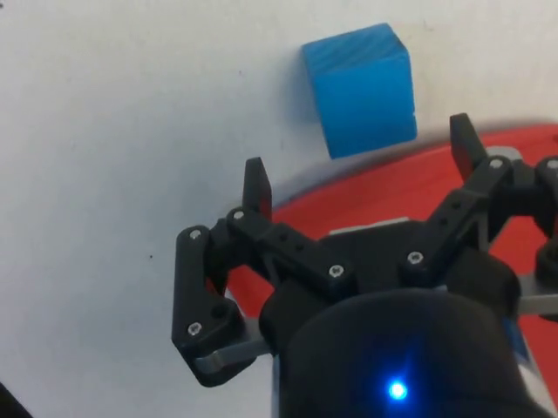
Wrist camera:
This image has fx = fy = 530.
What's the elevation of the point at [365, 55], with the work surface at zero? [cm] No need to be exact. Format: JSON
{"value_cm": 4}
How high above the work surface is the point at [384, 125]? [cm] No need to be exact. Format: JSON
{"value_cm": 5}
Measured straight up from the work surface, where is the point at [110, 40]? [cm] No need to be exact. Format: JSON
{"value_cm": 0}
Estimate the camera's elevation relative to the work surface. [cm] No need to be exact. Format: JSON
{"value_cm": 30}
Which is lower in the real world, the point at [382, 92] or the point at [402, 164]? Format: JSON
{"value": "point at [402, 164]"}
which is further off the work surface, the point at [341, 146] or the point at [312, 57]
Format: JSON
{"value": "point at [341, 146]"}
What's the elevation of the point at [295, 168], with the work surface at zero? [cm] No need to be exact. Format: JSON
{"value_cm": 0}
